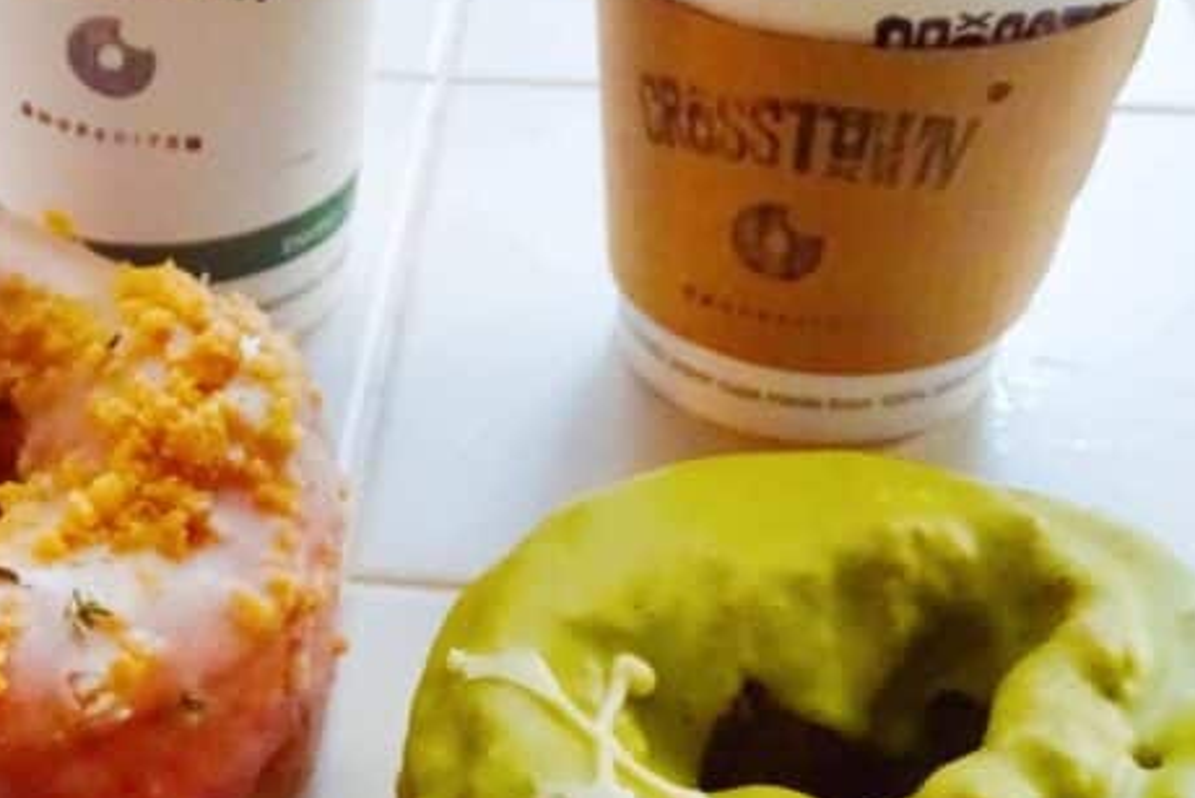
1. depth of the kraft cup sleeve at (848, 175)
(Unit: centimeters)
roughly 37.9cm
2. Can you tell how far the surface at (1102, 1) is from the camera (centimeters)?
roughly 37.2cm
3. Which one is closer to the lens, the surface at (965, 284) or the surface at (637, 713), in this image?
the surface at (637, 713)
